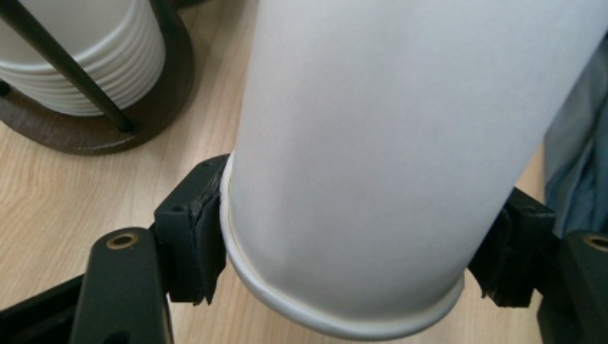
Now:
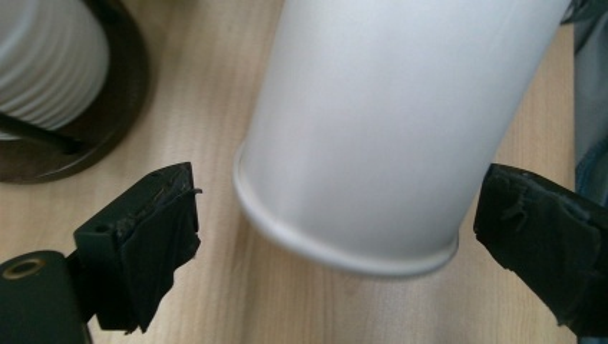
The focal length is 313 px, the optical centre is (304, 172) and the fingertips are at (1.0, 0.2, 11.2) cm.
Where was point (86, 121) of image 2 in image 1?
[142, 106]
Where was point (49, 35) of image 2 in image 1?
[135, 33]
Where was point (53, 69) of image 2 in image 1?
[131, 59]
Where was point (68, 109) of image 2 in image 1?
[132, 94]
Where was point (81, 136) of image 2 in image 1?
[136, 118]
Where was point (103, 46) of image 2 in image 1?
[162, 50]
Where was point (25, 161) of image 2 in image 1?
[88, 134]
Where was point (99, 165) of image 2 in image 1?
[145, 145]
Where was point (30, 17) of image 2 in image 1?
[127, 18]
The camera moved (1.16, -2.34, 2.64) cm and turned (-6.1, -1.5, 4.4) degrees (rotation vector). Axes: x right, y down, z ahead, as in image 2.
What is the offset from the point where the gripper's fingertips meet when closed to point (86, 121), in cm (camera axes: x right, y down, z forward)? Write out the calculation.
Match in image 1: (142, 106)
Lens distortion: small
With the camera's turn undone = (142, 106) rotated by (6.1, 1.5, -4.4) degrees = (142, 84)
Disparity in x = 142 − 86 = 56 px
Pixels from centre = 142 − 304 = -162 px
Depth = (focal length × move right − pixels from centre × move ahead) ÷ disparity = (313 × 1.16 − (-162) × 2.64) ÷ 56 = (363.08 − (-427.68)) ÷ 56 = 790.76 ÷ 56 = 14.1 cm
Right of the camera = (x − centre x) × depth ÷ focal length = (86 − 304) × 14.1 ÷ 313 = -9.8 cm
Down from the camera = (y − centre y) × depth ÷ focal length = (121 − 172) × 14.1 ÷ 313 = -2.3 cm
From the fingertips = (right, down, depth) − fingertips = (-9.8, -2.3, 14.1) − (1.0, 0.2, 11.2) = (-10.8, -2.5, 2.9) cm
Between the fingers? no
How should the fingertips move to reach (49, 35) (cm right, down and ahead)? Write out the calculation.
Match in image 1: (135, 33)
Lens distortion: small
With the camera's turn undone = (135, 33) rotated by (6.1, 1.5, -4.4) degrees = (125, 7)
Disparity in x = 125 − 49 = 76 px
Pixels from centre = 125 − 304 = -179 px
Depth = (focal length × move right − pixels from centre × move ahead) ÷ disparity = (313 × 1.16 − (-179) × 2.64) ÷ 76 = (363.08 − (-472.56)) ÷ 76 = 835.64 ÷ 76 = 11.0 cm
Right of the camera ≈ -9.1 cm
Down from the camera ≈ -4.9 cm
From the fingertips = (right, down, depth) − fingertips = (-9.1, -4.9, 11.0) − (1.0, 0.2, 11.2) = (-10.1, -5.1, -0.2) cm
Between the fingers? no
